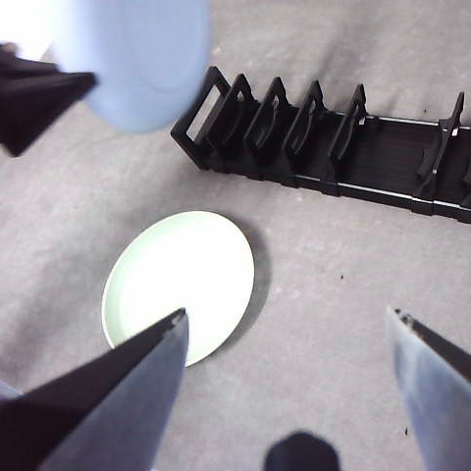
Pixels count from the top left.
From where the camera sits, is the blue plate at pixel (142,59) closer or farther than the rack at pixel (367,158)? Format: JSON
Answer: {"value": "closer"}
right or left: where does the green plate at pixel (182,285) have to go to get to the rack at pixel (367,158)? Format: JSON
Answer: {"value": "right"}
Starting at the rack at pixel (367,158) in the picture, would you move down or up to reach the blue plate at pixel (142,59)? Format: JSON
Answer: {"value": "up"}
gripper close to the blue plate at pixel (142,59): should it move right or left to back off? Format: JSON
Answer: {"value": "right"}
